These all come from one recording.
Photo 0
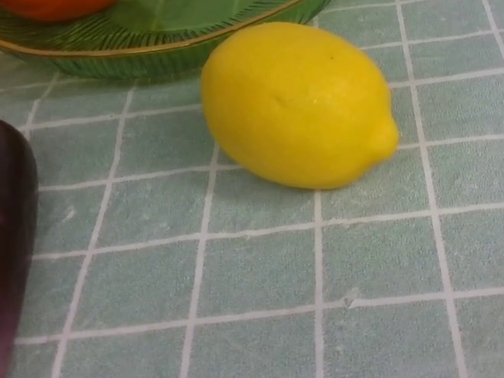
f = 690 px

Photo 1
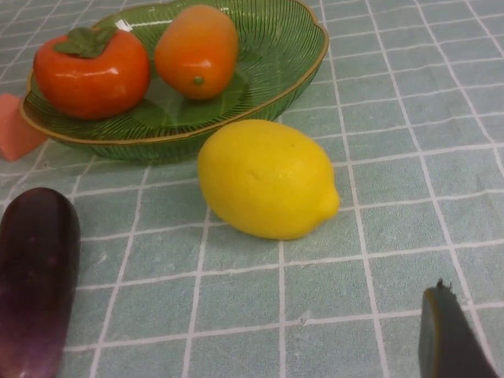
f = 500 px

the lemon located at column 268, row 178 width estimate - 76 mm
